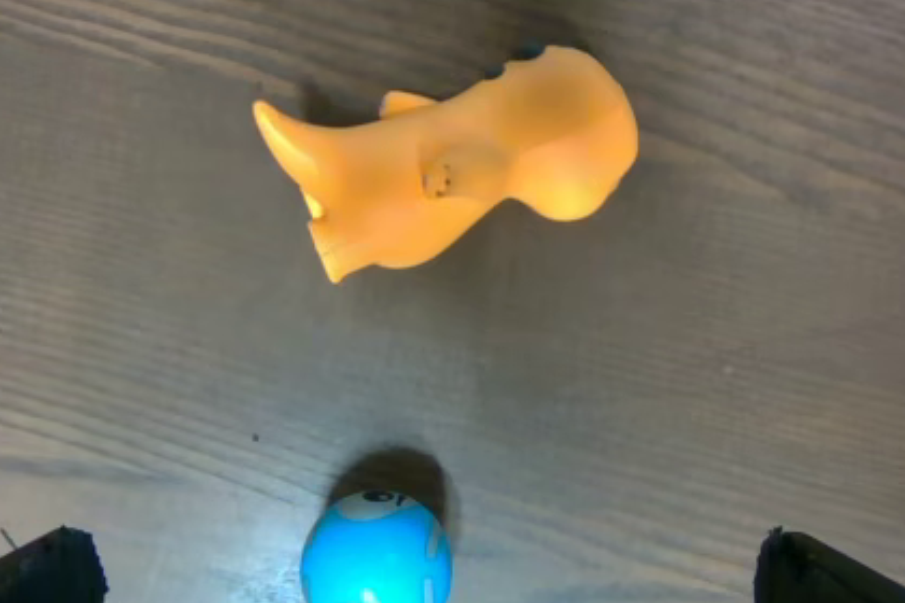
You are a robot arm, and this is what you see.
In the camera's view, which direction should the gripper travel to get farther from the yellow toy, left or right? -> left
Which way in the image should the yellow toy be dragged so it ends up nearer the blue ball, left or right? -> left
